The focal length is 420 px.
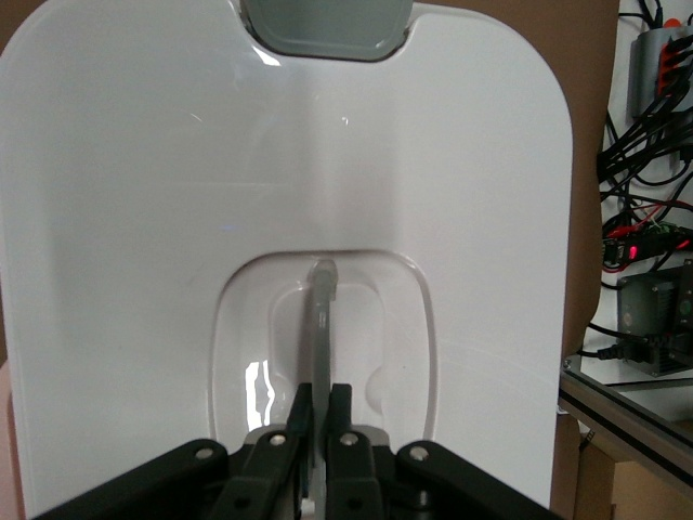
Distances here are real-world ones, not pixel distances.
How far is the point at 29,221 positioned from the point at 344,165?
0.372 ft

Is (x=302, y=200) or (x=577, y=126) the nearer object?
(x=302, y=200)

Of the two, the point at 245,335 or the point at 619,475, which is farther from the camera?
the point at 619,475

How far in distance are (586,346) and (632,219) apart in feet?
0.565

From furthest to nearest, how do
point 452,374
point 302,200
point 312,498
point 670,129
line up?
point 670,129 > point 452,374 > point 302,200 > point 312,498

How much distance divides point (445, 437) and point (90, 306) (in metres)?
0.157

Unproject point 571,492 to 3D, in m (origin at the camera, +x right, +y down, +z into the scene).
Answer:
(0.305, 0.314, 0.574)

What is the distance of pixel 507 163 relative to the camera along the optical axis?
0.178 metres

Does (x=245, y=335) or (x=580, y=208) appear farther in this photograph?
(x=580, y=208)

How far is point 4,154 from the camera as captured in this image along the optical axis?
141mm

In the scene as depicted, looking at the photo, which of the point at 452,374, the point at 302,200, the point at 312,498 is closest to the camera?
the point at 312,498

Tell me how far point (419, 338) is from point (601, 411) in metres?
0.385

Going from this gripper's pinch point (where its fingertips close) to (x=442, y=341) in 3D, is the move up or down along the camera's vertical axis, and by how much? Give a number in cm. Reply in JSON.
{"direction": "up", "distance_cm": 2.9}

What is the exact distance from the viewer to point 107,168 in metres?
0.147

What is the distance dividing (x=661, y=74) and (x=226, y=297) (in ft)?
1.860

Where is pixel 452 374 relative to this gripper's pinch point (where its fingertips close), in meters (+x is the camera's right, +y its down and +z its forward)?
(0.056, -0.014, 0.021)

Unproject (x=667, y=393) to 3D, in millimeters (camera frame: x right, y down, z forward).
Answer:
(452, 184, 593)

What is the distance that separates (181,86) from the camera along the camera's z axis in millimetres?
149

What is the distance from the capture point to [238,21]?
15.1 cm

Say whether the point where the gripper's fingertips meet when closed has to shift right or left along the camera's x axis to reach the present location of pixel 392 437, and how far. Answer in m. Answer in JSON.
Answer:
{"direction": "right", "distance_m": 0.029}

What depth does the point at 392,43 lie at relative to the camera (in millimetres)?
157

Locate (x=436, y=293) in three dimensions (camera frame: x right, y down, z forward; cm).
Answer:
(3.7, 1.2, 17.9)

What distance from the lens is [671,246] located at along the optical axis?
528 millimetres

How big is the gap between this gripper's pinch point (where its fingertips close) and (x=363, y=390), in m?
0.023

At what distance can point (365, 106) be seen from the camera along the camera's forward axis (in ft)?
0.532

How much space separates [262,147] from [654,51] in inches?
21.54

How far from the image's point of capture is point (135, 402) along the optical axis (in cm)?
16.0
